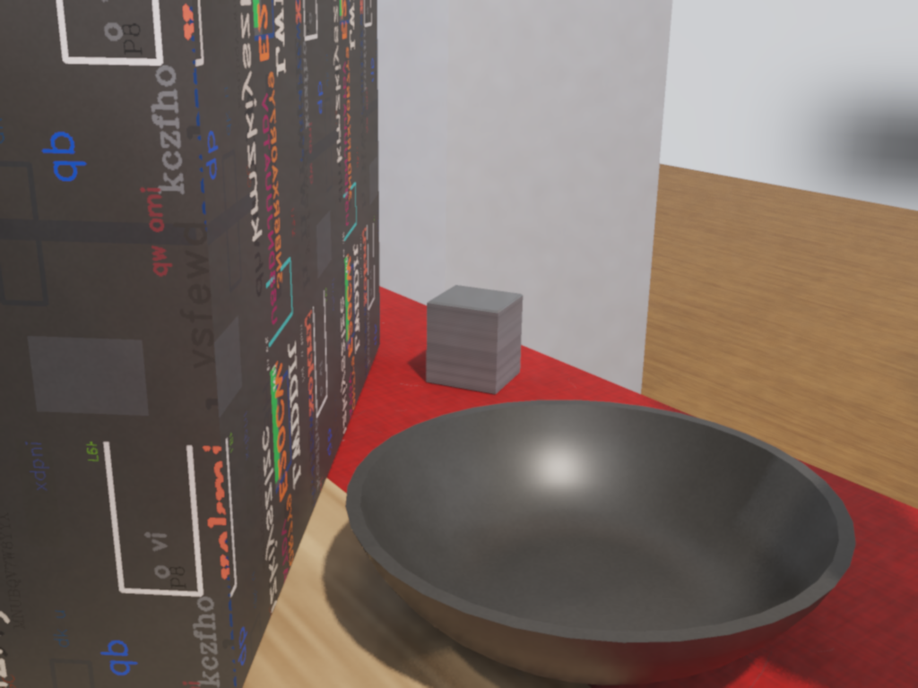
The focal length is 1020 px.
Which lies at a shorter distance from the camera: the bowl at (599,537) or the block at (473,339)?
bowl
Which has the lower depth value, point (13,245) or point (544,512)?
point (13,245)
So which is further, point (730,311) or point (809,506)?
point (730,311)
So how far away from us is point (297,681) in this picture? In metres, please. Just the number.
0.193
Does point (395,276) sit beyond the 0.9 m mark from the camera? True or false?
True.
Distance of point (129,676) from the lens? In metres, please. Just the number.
0.186
